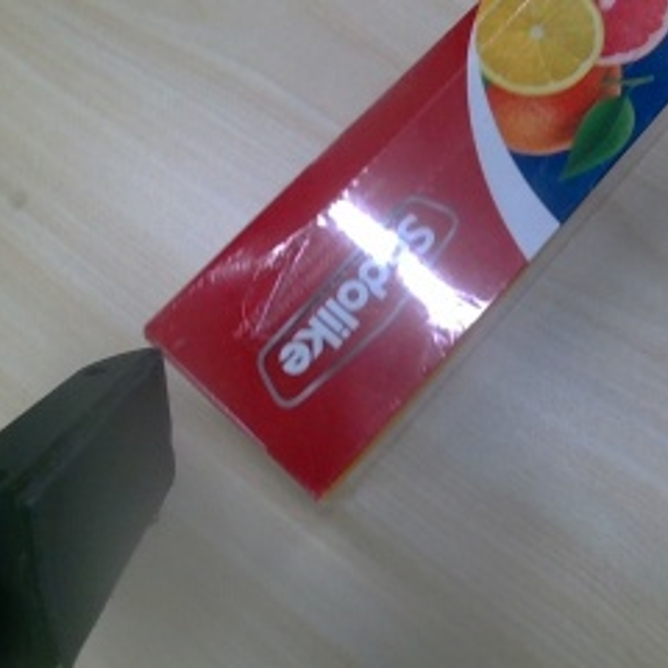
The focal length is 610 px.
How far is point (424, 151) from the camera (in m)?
0.133
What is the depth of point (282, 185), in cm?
18.9
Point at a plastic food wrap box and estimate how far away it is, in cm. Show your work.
Location: (332, 307)
Edge pixels: (378, 101), (538, 252)
Apparent size = √((538 − 378)² + (252 − 101)²) = 220 px
Physical size ≈ 5.0 cm
Depth = focal length × physical size / apparent size = 610 × 5.0 / 220 = 13.9 cm
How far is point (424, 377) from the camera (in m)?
0.125
